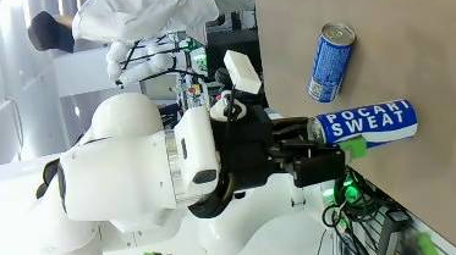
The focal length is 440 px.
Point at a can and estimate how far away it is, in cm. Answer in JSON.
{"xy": [335, 44], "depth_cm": 62.7}
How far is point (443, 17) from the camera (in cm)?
44.9
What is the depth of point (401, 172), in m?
0.60
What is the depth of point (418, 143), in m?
0.55
